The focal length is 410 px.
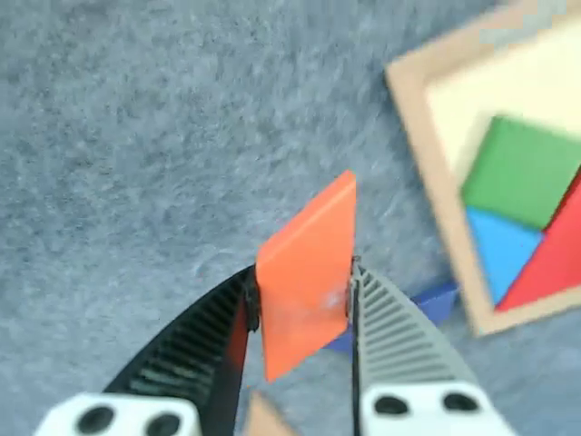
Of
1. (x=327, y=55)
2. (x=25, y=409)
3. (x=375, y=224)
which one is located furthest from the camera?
(x=25, y=409)

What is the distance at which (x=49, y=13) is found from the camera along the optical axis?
0.498 feet

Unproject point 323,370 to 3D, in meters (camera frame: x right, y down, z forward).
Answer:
(0.016, 0.073, 0.200)

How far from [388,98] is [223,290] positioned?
0.096 metres

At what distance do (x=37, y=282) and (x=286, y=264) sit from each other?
13.7 cm

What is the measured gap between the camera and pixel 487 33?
0.462ft

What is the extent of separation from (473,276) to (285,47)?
0.118m

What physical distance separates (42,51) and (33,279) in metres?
0.102

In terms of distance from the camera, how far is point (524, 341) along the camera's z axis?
189mm

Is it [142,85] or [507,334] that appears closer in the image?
[142,85]

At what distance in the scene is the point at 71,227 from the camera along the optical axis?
0.182 metres

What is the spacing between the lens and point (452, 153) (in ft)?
0.524

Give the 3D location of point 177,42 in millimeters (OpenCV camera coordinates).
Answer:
(-42, -66, 153)

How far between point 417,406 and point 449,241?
0.105 meters

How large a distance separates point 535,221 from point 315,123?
0.307 feet

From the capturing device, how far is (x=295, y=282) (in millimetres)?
124

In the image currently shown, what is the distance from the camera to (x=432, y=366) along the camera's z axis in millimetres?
83

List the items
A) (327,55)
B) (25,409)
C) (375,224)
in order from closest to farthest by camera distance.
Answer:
1. (327,55)
2. (375,224)
3. (25,409)

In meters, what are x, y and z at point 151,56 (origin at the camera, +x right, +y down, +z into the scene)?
(-0.053, -0.061, 0.156)

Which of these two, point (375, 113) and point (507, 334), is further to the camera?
point (507, 334)

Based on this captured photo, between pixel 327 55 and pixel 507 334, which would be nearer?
pixel 327 55

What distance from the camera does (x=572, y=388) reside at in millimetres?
196

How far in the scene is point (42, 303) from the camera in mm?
196
